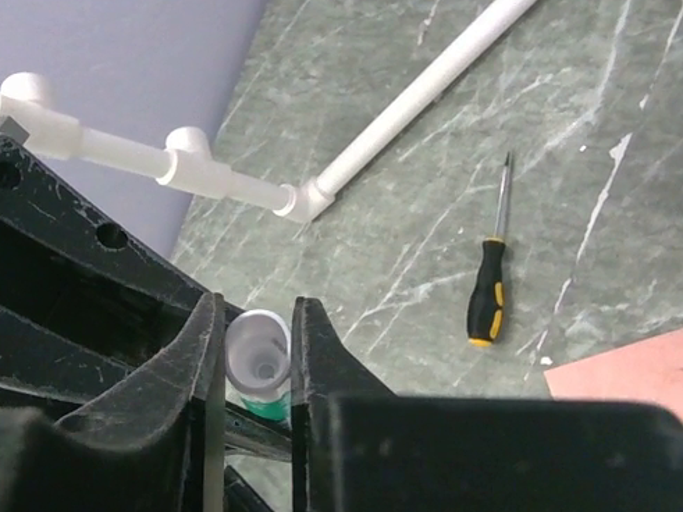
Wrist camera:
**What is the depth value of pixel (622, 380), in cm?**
Maybe 42 cm.

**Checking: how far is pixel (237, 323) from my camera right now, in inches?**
Depth: 6 in.

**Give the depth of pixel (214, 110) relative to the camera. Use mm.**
I'd say 803 mm.

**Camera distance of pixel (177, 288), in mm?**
It's about 173 mm away.

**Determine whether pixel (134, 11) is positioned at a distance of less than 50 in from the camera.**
Yes.

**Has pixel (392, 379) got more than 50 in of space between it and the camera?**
No.

